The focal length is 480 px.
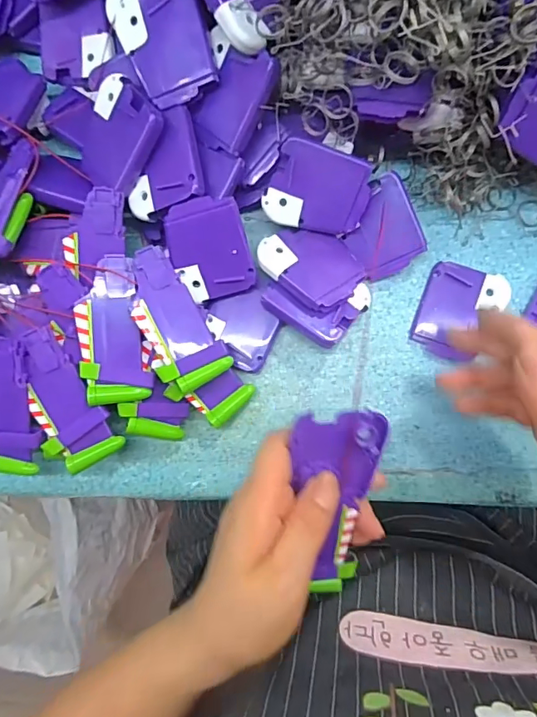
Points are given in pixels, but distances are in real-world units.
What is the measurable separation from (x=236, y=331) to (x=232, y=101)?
5.53 inches

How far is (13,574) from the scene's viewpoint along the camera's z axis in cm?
73.2

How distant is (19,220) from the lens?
0.29 metres

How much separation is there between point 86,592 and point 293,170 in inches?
25.45

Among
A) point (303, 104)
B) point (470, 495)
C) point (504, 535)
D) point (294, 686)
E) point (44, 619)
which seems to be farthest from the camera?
point (44, 619)

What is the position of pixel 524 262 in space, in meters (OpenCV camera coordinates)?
(0.173, -0.065, 0.320)

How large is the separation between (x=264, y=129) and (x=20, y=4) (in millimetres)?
194

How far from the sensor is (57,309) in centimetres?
29.2

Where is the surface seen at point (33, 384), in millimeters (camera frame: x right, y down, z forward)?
(-144, 16, 292)

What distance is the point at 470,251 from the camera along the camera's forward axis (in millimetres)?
322

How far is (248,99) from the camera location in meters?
0.28

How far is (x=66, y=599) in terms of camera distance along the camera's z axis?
650 mm

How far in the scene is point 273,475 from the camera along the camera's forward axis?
0.24 m

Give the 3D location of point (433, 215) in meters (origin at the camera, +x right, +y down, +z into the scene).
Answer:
(0.112, -0.098, 0.324)

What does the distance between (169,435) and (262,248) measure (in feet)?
0.45

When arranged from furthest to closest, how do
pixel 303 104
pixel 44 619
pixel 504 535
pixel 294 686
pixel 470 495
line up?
pixel 44 619 → pixel 504 535 → pixel 470 495 → pixel 303 104 → pixel 294 686

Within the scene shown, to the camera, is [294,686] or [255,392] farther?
[255,392]

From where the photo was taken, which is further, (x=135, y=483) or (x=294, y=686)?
(x=135, y=483)

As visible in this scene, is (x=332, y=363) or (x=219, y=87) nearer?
(x=219, y=87)

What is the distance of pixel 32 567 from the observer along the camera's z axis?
738 mm

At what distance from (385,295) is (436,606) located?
0.678ft

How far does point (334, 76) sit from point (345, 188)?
0.06 m

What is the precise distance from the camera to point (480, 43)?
0.24 m
